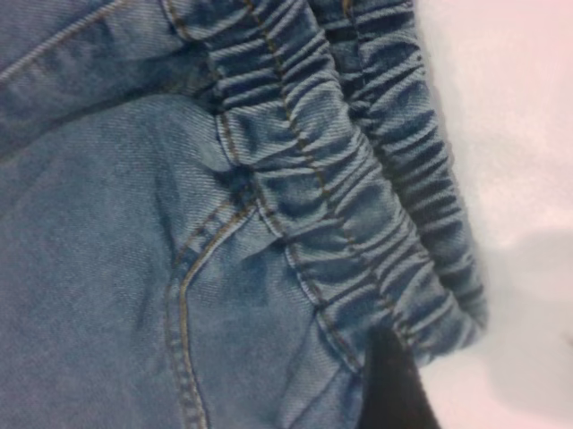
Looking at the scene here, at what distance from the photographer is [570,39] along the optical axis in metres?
0.173

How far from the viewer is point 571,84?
0.175 metres

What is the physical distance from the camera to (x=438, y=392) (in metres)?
0.209

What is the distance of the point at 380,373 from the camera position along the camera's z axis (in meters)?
0.102

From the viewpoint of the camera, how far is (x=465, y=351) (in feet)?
0.667
